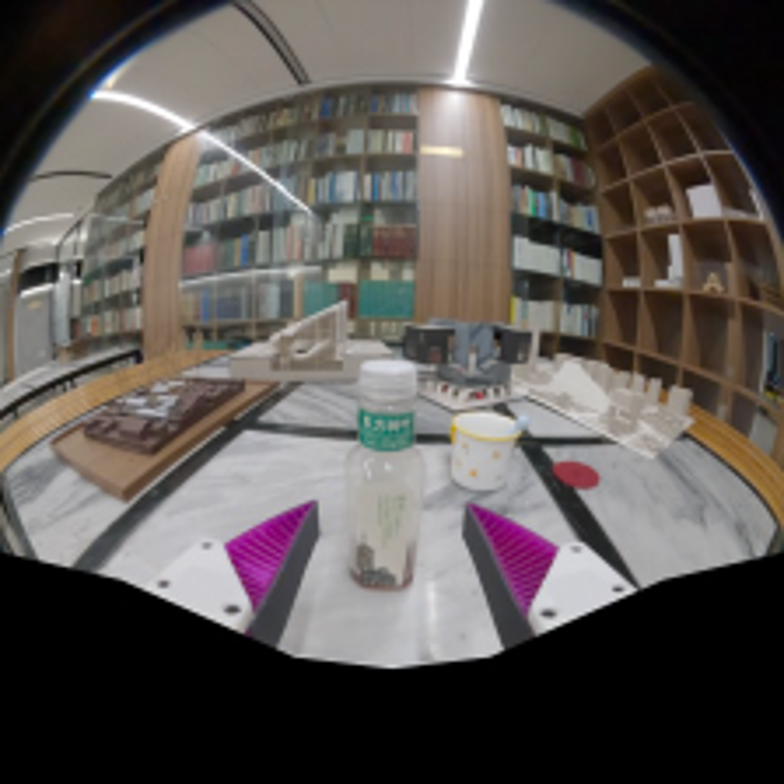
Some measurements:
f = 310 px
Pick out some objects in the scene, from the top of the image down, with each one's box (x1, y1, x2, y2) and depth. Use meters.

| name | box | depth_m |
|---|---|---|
| wooden bookshelf | [178, 84, 420, 350] | 2.149 |
| wooden bookshelf | [500, 98, 626, 357] | 2.154 |
| white architectural model | [228, 301, 396, 382] | 0.950 |
| white architectural model | [514, 354, 693, 458] | 0.765 |
| clear plastic bottle | [346, 360, 424, 588] | 0.211 |
| brown architectural model | [84, 382, 245, 455] | 0.429 |
| white architectural model | [420, 382, 525, 410] | 0.818 |
| white cup | [452, 413, 522, 490] | 0.383 |
| red round coaster | [553, 462, 598, 490] | 0.435 |

